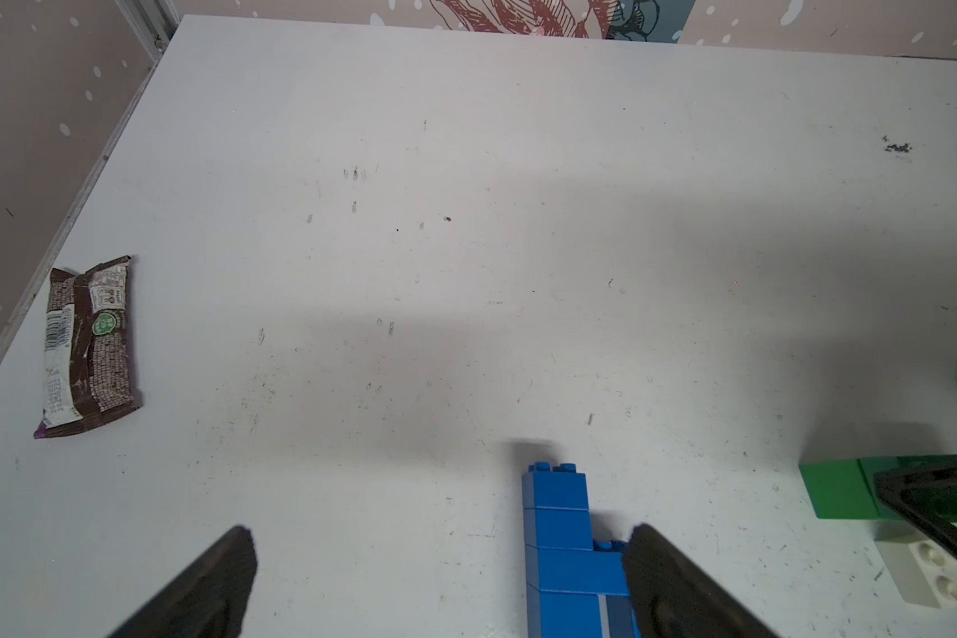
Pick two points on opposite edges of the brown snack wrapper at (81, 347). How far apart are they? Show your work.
Physical size ≈ 11.2 cm
Opposite edges: (78, 275), (86, 430)
Size in pixels = sqrt((86 - 78)^2 + (430 - 275)^2) = 155 px
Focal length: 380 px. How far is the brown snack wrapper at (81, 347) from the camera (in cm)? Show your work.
Depth = focal length * physical size / size in pixels = 380 * 11.2 / 155 = 27.5 cm
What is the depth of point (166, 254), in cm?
31.7
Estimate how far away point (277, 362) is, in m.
0.28
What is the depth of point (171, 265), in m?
0.31
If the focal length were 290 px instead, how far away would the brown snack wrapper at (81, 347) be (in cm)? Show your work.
Depth = focal length * physical size / size in pixels = 290 * 11.2 / 155 = 21.0 cm
